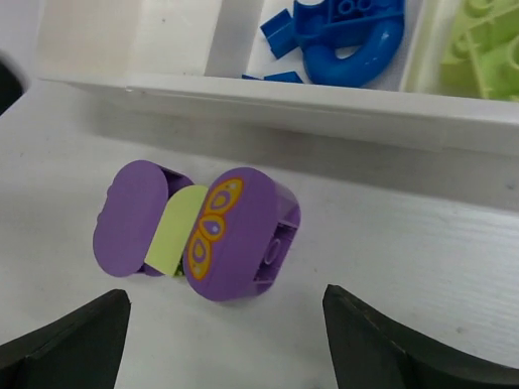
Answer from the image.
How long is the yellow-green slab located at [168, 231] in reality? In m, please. 0.044 m
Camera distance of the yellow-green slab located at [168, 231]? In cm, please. 19.5 cm
